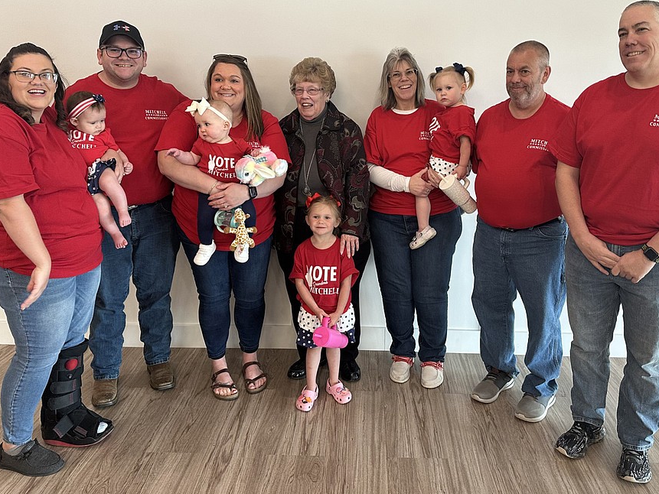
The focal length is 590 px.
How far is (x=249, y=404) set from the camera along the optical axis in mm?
2725

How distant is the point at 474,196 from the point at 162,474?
1.99 metres

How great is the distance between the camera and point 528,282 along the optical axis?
8.08 feet

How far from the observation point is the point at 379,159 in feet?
8.94

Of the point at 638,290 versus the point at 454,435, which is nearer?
the point at 638,290

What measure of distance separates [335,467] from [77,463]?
39.1 inches

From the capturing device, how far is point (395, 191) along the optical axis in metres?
2.70

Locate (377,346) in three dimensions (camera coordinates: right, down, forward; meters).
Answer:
(0.27, 0.56, 3.29)

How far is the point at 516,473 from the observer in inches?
86.2

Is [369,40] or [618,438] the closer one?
[618,438]

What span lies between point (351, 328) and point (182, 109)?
1.22m

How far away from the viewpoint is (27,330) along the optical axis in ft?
6.80

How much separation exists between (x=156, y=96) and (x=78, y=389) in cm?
130

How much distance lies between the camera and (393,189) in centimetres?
266

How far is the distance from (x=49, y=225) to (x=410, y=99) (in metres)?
1.59

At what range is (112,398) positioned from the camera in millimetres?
2731

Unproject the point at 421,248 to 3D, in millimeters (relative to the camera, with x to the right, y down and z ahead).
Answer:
(434, 5, 2757)

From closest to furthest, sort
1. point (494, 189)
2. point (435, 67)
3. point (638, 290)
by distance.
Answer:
point (638, 290), point (494, 189), point (435, 67)

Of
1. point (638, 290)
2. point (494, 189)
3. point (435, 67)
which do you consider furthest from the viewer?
point (435, 67)

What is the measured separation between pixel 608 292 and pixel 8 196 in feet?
6.75

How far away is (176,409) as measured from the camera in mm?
2692

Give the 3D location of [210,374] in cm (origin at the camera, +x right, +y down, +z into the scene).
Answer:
(-60, 65, 303)

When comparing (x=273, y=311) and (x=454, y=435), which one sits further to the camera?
(x=273, y=311)
